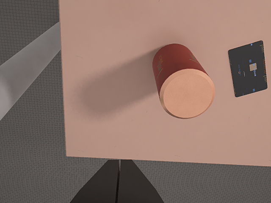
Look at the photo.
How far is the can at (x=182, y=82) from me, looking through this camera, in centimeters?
30.6
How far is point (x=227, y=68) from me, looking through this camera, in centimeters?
42.9
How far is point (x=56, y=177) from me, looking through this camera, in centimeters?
167.9
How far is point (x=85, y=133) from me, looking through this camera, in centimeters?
47.9
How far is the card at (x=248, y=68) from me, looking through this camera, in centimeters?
42.9
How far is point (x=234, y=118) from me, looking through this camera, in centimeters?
47.1
